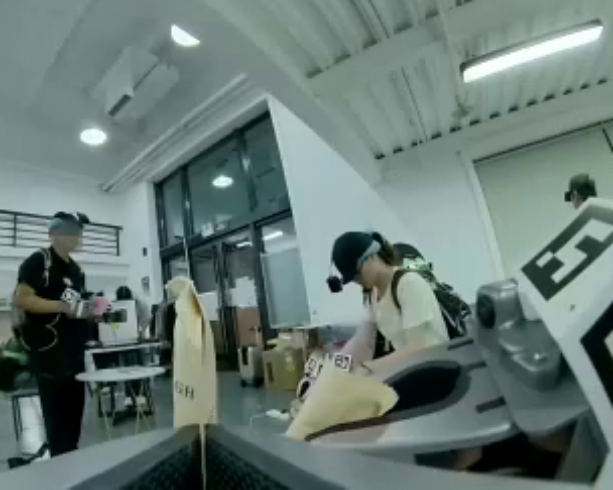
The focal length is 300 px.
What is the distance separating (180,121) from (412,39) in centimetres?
373.3

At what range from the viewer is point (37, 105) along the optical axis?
3520mm

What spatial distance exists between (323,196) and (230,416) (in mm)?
2667

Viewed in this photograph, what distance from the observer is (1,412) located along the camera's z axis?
181.1 cm

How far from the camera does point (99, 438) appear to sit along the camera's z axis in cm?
161.2

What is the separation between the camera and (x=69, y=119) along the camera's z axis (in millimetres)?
4061

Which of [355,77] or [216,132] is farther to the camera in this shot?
[216,132]

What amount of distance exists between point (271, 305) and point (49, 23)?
16.488ft

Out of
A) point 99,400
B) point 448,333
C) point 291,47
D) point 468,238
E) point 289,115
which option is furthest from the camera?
point 289,115

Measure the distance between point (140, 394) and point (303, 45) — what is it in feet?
10.780

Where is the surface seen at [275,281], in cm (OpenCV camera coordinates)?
(-42.1, 50.5, 427.1)

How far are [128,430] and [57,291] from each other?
1.455 meters

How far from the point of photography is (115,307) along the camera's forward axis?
2.286m

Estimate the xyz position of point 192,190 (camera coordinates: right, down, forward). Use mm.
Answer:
(-1925, -992, 5026)

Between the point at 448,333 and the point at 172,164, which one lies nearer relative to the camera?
the point at 448,333

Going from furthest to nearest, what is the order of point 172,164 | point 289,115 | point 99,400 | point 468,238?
point 172,164 → point 289,115 → point 468,238 → point 99,400

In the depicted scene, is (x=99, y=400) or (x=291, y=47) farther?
(x=99, y=400)

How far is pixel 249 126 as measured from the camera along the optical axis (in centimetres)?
474.5

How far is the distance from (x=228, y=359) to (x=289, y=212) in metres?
2.326

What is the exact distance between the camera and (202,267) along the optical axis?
4733 mm

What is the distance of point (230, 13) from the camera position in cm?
122.9

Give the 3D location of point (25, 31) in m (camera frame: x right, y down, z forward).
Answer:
(-3.384, -3.105, 2.475)

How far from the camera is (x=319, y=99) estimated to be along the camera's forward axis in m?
2.051
